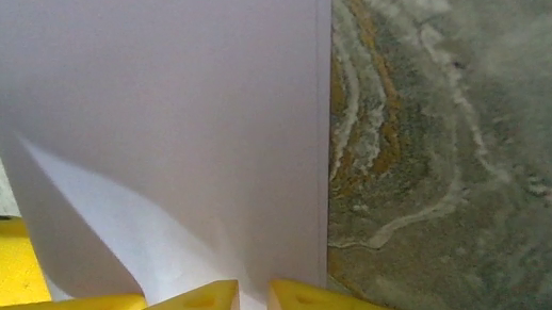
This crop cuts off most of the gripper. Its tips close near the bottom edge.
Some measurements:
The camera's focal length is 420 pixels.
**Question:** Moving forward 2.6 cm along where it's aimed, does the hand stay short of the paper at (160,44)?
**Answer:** No.

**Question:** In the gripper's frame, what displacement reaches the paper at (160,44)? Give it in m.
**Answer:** left by 0.020, up by 0.054, forward by 0.012

